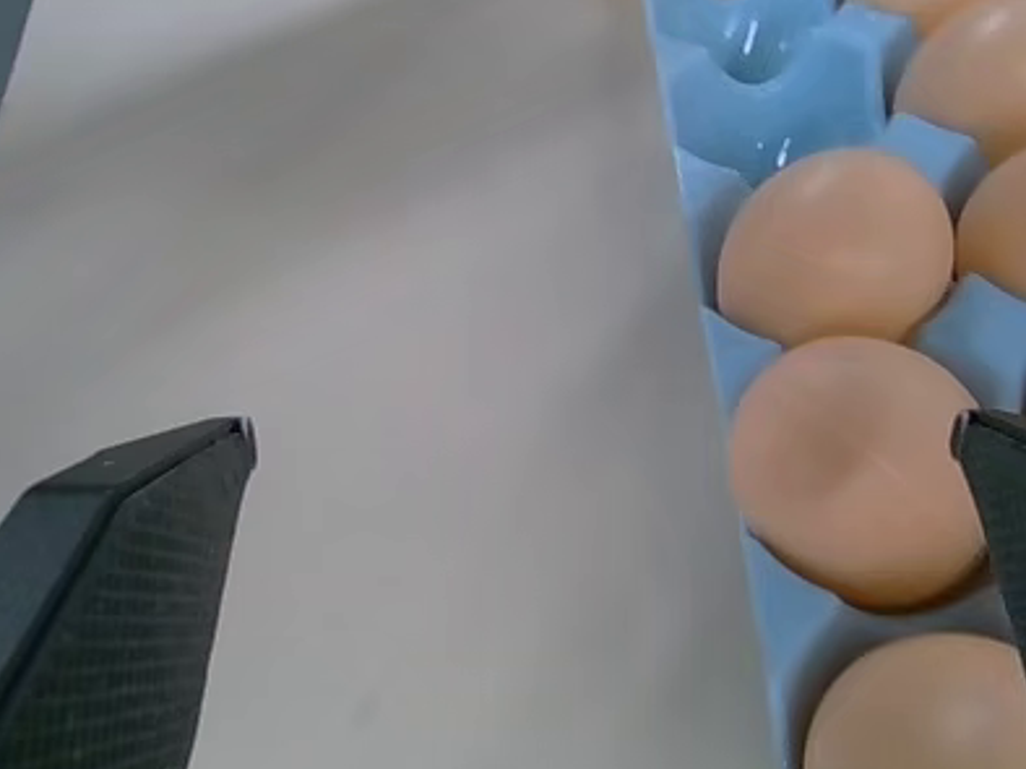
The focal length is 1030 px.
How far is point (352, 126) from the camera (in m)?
0.282
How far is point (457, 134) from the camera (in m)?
0.276
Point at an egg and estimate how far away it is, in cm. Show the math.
Location: (847, 483)
Endpoints: (843, 337), (864, 605)
Span in pixels = sqrt((864 - 843)^2 + (605 - 337)^2) = 269 px
True span ≈ 4.0 cm
Distance from the camera = focal length * true span / span in pixels = 1030 * 4.0 / 269 = 15.3 cm
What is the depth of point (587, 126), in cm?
27.5
